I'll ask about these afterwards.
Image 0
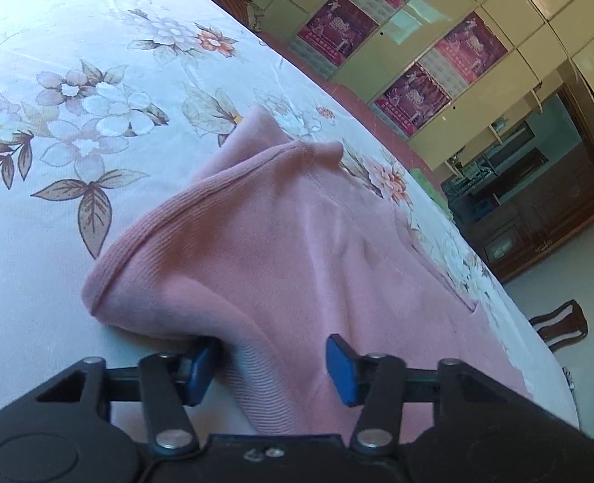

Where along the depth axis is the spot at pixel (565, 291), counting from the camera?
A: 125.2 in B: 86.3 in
B

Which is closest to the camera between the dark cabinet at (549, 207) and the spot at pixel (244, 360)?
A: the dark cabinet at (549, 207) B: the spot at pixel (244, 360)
B

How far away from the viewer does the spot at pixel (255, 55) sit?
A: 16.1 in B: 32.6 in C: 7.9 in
A

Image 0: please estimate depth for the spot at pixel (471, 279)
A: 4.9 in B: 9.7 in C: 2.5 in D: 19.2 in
D

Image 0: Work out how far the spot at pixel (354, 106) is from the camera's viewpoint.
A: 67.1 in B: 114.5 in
A

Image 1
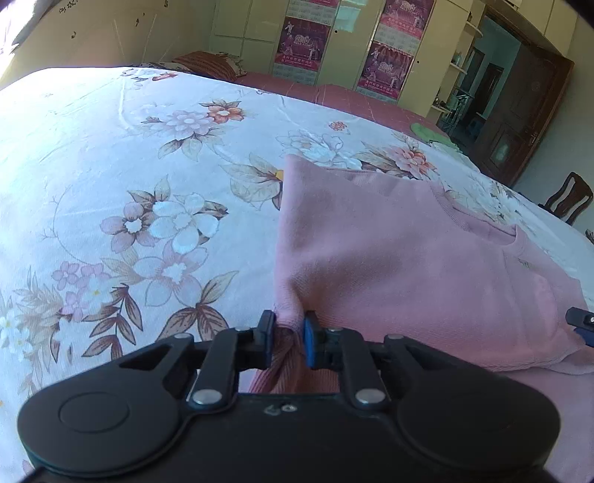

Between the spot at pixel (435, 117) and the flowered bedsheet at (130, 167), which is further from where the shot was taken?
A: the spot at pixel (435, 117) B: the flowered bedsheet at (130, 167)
A

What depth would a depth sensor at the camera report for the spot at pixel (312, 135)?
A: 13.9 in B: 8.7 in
A

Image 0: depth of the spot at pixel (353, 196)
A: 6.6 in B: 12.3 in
B

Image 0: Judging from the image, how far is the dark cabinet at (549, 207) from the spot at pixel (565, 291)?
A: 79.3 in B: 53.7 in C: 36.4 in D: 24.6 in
C

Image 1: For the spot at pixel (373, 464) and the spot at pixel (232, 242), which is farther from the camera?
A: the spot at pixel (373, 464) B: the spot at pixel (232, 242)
B

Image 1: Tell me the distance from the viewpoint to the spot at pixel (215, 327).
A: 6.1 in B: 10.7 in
A

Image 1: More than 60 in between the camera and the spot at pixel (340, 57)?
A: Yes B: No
A

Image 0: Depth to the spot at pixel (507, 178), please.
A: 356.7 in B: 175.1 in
B

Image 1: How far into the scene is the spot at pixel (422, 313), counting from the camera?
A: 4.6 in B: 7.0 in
B

